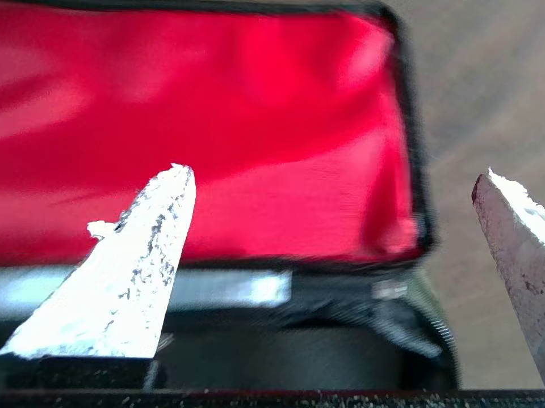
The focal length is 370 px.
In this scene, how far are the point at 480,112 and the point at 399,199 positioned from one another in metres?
0.144

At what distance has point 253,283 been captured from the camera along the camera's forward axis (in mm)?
192

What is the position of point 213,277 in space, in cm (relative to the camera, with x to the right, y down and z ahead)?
(-3.1, 3.9, 19.6)

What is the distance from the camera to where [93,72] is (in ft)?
0.889

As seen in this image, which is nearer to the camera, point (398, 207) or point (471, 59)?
point (398, 207)

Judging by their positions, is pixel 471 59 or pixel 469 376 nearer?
pixel 471 59

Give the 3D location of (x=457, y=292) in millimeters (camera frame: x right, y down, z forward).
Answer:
(187, 89, 353)

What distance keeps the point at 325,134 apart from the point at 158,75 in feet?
0.426

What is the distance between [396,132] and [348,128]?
2.9cm

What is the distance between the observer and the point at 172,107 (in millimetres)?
261

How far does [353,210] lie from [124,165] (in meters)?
0.152

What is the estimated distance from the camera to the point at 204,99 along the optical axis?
0.260 m

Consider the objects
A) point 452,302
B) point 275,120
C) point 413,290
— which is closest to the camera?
point 413,290

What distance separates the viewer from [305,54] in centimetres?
25.7

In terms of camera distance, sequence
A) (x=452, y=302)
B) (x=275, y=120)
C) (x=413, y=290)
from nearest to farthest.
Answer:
(x=413, y=290) → (x=275, y=120) → (x=452, y=302)

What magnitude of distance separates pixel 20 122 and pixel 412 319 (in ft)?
0.898

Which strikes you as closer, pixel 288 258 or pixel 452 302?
pixel 288 258

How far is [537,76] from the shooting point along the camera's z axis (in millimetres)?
262

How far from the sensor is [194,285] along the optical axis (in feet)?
0.640

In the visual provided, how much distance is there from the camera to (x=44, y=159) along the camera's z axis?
249 millimetres

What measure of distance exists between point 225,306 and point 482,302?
0.296 meters

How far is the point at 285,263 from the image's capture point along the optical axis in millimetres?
195

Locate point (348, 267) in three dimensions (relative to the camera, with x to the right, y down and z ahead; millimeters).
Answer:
(40, 33, 188)
